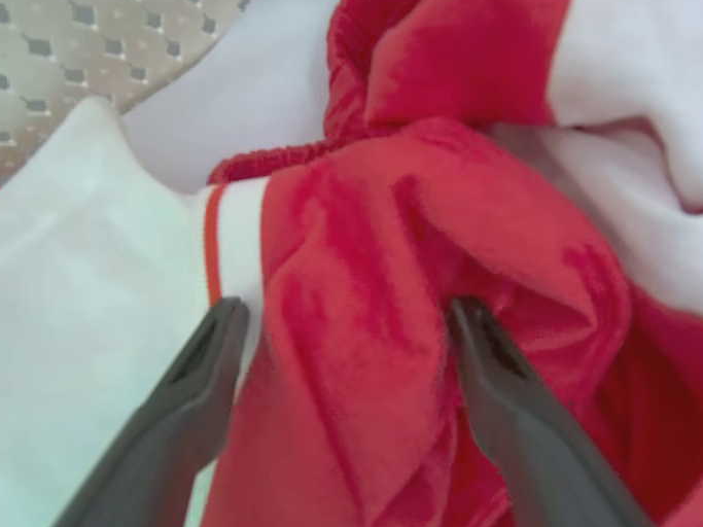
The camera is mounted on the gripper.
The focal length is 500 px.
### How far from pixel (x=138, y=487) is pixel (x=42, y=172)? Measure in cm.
11.5 cm

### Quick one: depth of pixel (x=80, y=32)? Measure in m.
0.131 m

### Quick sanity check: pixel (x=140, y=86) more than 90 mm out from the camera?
yes

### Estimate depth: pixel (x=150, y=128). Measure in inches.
6.2 in

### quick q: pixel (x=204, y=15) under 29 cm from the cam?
yes

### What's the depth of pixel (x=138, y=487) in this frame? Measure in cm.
6.5 cm

